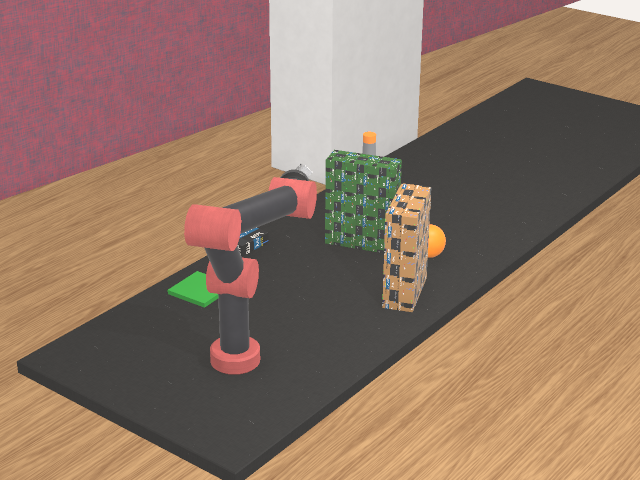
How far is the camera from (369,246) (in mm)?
2736

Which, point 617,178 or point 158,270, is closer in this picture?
point 617,178

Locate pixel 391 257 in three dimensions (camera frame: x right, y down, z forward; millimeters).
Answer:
(144, 35, 2461)

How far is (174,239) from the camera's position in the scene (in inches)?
176.87

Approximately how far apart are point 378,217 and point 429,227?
0.375 feet

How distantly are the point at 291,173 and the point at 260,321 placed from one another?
1.005ft

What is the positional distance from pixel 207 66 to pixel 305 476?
2.489 meters

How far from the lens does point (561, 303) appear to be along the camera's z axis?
13.444ft

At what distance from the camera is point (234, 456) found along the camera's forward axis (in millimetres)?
2085

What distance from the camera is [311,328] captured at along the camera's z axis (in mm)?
2451

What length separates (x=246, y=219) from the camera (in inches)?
84.71

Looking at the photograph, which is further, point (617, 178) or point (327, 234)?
point (617, 178)

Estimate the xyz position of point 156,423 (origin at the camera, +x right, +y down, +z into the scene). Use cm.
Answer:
(-29.0, 32.6, 216.7)

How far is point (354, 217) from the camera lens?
2.716 m

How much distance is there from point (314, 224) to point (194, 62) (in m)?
2.546

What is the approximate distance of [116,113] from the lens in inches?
198.23
